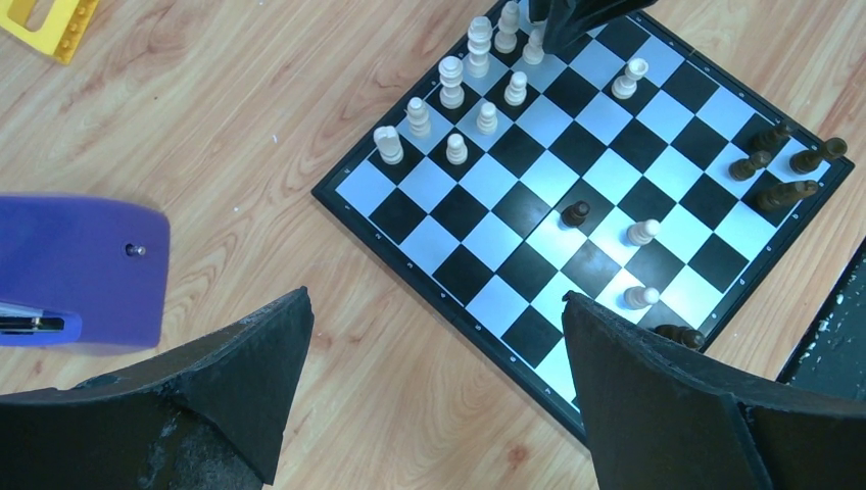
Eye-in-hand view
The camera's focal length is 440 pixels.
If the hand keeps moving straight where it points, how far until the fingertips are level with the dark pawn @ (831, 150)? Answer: 0.154 m.
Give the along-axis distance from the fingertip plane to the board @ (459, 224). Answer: 0.135 m.
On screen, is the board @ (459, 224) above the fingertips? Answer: Yes.
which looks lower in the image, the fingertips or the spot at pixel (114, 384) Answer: The spot at pixel (114, 384).
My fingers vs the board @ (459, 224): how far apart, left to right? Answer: Right 0.014 m.
